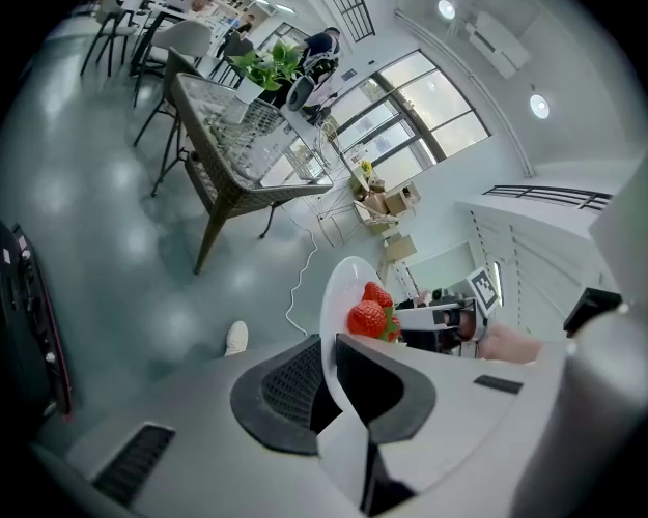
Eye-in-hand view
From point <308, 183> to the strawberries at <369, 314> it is 57.5 cm.
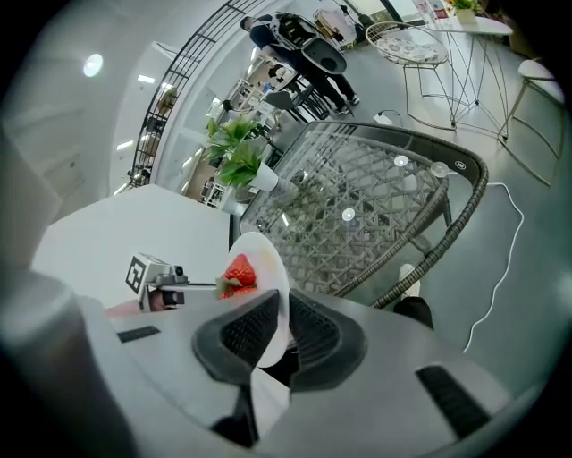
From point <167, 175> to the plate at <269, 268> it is 539.3 cm.
